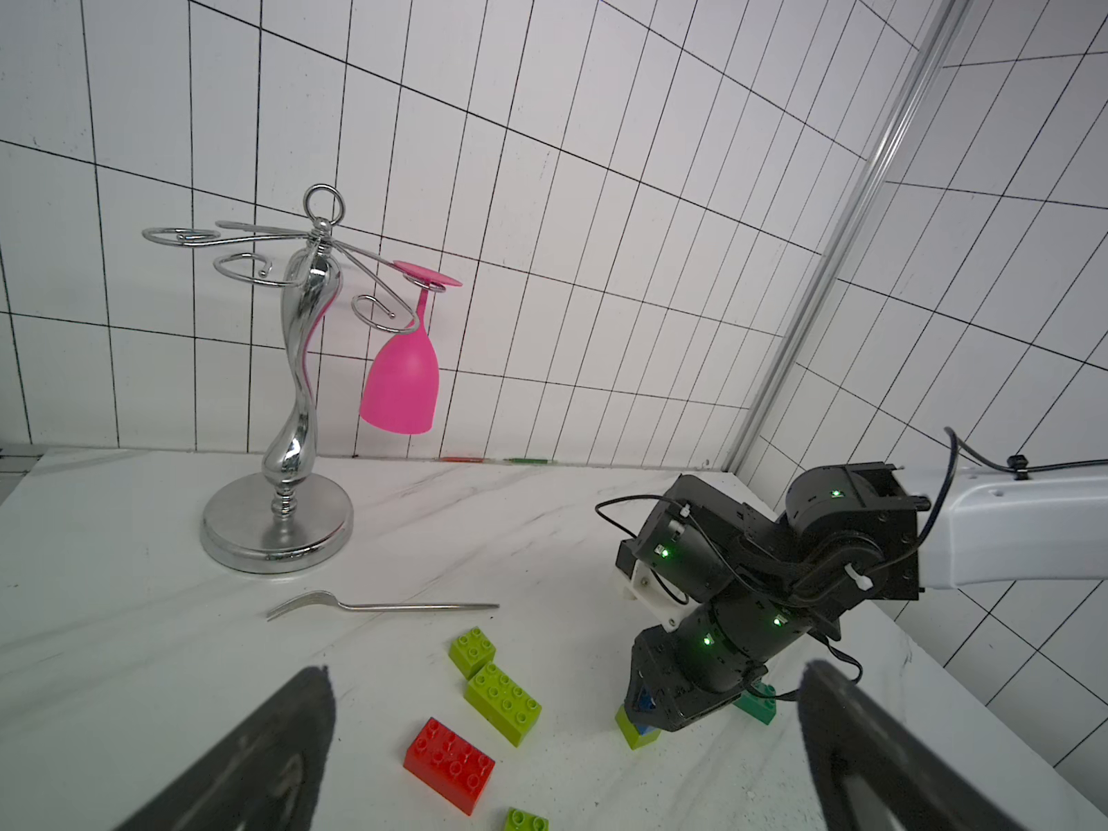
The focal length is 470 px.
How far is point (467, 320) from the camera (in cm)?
68.8
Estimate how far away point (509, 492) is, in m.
0.70
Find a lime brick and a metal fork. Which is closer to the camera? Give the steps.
Lime brick: at (496, 697), depth ≈ 40.9 cm
Metal fork: at (316, 598), depth ≈ 45.2 cm
Comparison: 40.9 < 45.2
Answer: lime brick
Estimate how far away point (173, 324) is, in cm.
54.4
